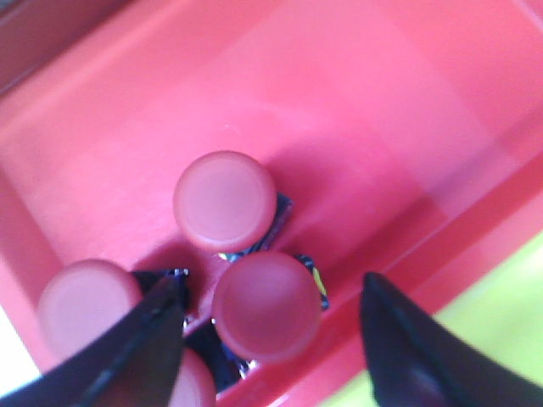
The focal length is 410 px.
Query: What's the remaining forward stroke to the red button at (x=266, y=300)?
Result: The red button at (x=266, y=300): 0.016 m.
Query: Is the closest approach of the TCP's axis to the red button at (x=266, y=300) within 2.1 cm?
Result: Yes
